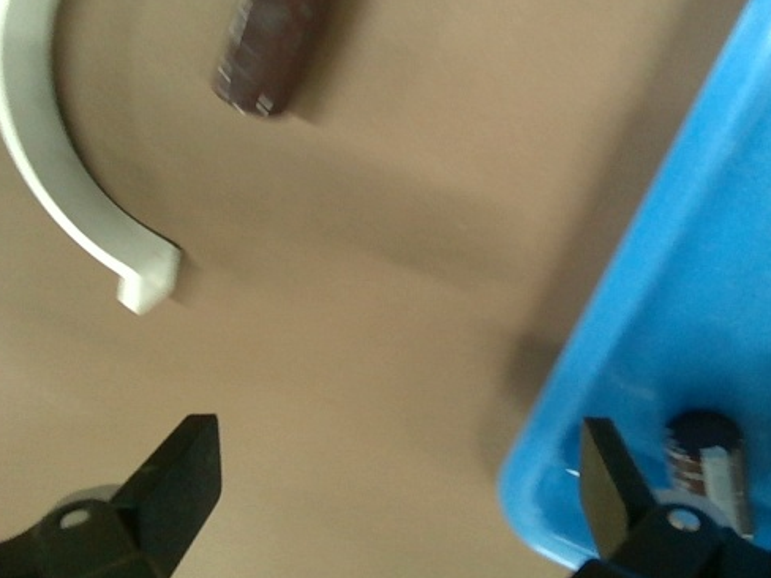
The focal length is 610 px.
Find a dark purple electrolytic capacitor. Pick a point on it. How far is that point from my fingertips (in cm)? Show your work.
Where the fingertips would meet: pixel (399, 449), depth ≈ 16.4 cm
Dark purple electrolytic capacitor: pixel (277, 26), depth ≈ 21.2 cm
Forward = object depth − fingertip depth = 21.2 − 16.4 = 4.8 cm
Right of the fingertips ≈ -4.5 cm
Down from the fingertips ≈ -12.9 cm
Straight-line distance = √(forward² + right² + down²) = √(4.8² + (-4.5)² + (-12.9)²) = 14.5 cm
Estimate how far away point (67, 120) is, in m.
0.272
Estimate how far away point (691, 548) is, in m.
0.097
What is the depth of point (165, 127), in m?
0.263
